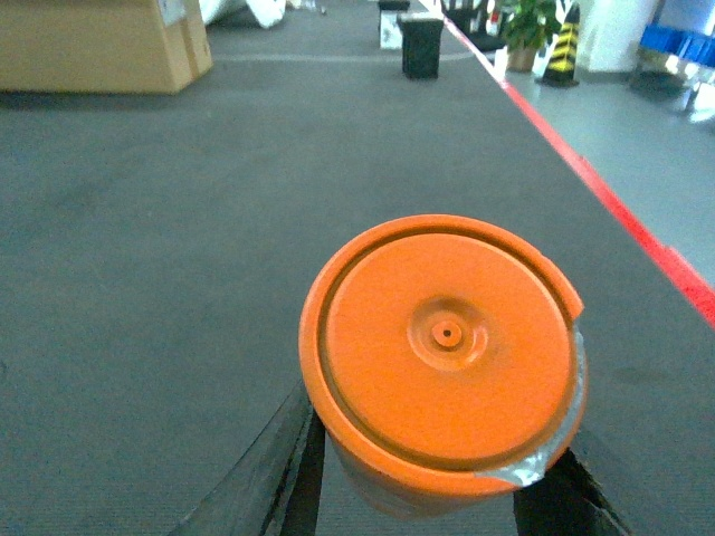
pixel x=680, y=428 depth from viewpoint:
34.7cm
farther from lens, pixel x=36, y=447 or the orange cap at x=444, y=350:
pixel x=36, y=447
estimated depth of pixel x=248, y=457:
6.9cm
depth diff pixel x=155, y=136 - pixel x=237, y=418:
47.5cm
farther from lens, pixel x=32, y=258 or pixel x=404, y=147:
pixel x=404, y=147
